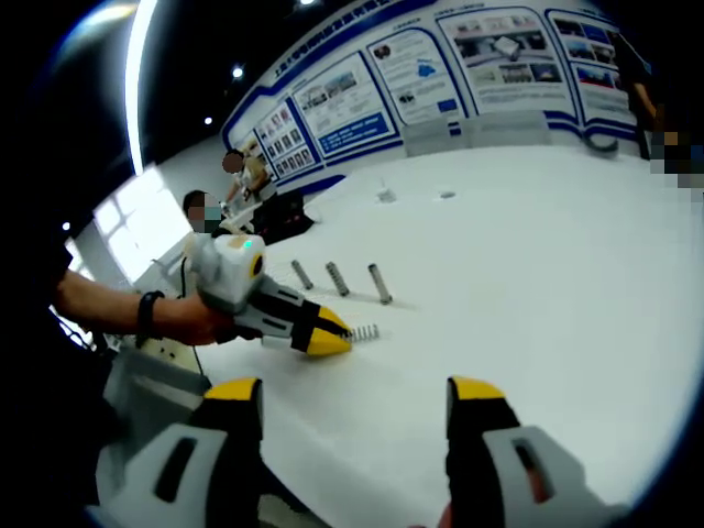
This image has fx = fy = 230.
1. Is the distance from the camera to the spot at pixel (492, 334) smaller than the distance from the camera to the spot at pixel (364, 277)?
yes
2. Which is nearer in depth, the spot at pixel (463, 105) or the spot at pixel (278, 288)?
I'd say the spot at pixel (278, 288).
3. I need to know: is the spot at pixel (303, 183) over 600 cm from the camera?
no
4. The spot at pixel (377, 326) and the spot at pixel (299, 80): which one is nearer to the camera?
The spot at pixel (377, 326), I think.
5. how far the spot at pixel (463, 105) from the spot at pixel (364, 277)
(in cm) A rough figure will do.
Around 206 cm.
